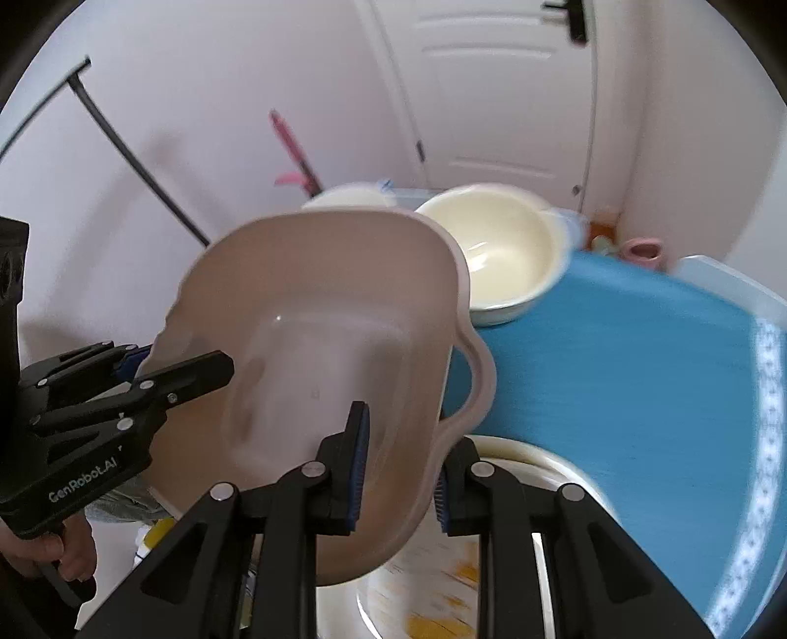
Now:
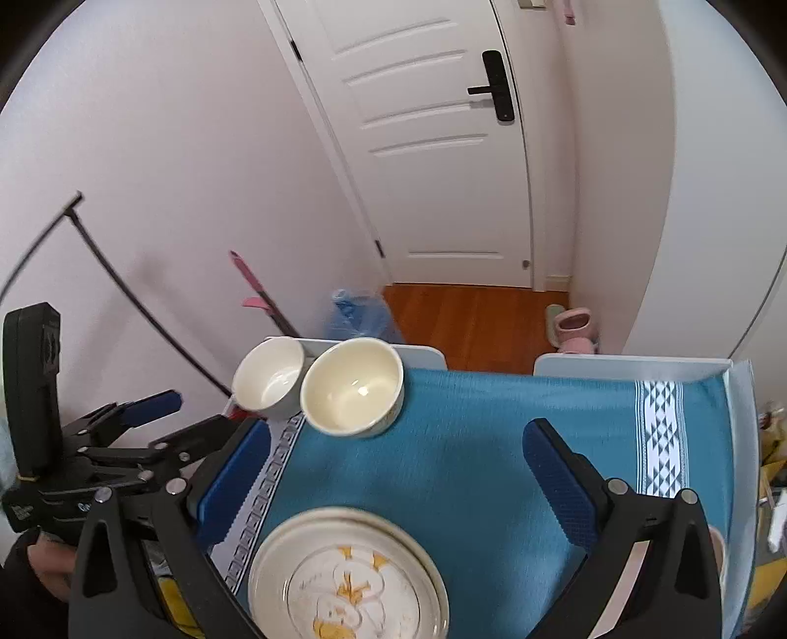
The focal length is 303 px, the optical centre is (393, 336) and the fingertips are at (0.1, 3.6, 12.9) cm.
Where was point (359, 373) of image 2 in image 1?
[480, 235]
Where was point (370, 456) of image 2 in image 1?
[493, 353]
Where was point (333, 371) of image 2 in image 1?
[445, 223]
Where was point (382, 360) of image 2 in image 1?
[517, 222]
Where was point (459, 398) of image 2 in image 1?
[607, 291]
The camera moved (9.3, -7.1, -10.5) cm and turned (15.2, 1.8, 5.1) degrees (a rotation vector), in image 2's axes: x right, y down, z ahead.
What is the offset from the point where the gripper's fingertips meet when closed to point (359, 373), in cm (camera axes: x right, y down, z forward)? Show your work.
Same point in image 1: (480, 235)
Lens distortion: small
Corrected for the turn = (480, 235) rotated by (-15.2, -1.8, -5.1) degrees = (460, 313)
Parallax in x = 460 - 359 = 101 px
Pixels from centre = 460 - 393 = 67 px
Depth = (focal length * move right - pixels from centre * move ahead) / parallax = (303 * 9.3 - 67 * (-10.5)) / 101 = (2817.9 - (-703.5)) / 101 = 3521.4 / 101 = 34.9 cm
Right of the camera = (x - centre x) * depth / focal length = (359 - 393) * 34.9 / 303 = -3.9 cm
Down from the camera = (y - centre y) * depth / focal length = (373 - 336) * 34.9 / 303 = 4.3 cm
From the fingertips = (right, down, depth) - fingertips = (-3.9, 4.3, 34.9) - (0.1, 3.6, 12.9) = (-4.0, 0.7, 22.0) cm
Between the fingers? no
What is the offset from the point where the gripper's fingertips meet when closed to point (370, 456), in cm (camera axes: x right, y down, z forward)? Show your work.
Same point in image 1: (493, 353)
Lens distortion: small
Corrected for the turn = (493, 353) rotated by (-15.2, -1.8, -5.1) degrees = (492, 427)
Parallax in x = 492 - 370 = 122 px
Pixels from centre = 492 - 393 = 99 px
Depth = (focal length * move right - pixels from centre * move ahead) / parallax = (303 * 9.3 - 99 * (-10.5)) / 122 = (2817.9 - (-1039.5)) / 122 = 3857.4 / 122 = 31.6 cm
Right of the camera ~ -2.5 cm
Down from the camera ~ 13.3 cm
From the fingertips = (right, down, depth) - fingertips = (-2.5, 13.3, 31.6) - (0.1, 3.6, 12.9) = (-2.6, 9.7, 18.7) cm
Between the fingers? no
